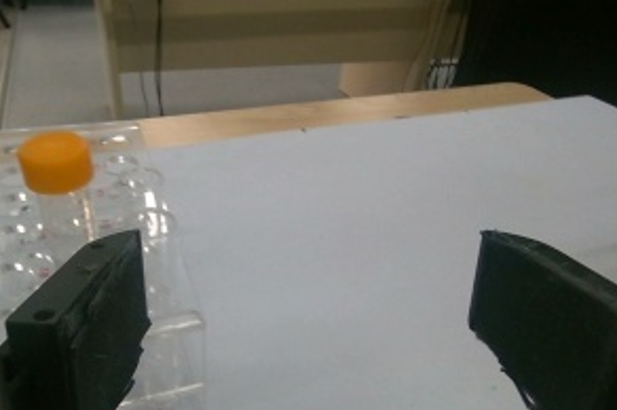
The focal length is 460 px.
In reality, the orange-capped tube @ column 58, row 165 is 0.020 m wide.
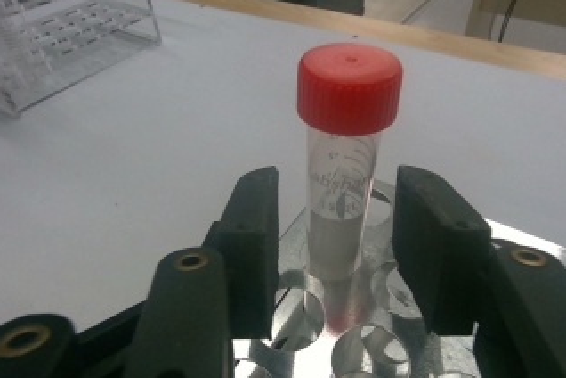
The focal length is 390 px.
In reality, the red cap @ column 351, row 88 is 0.020 m wide.
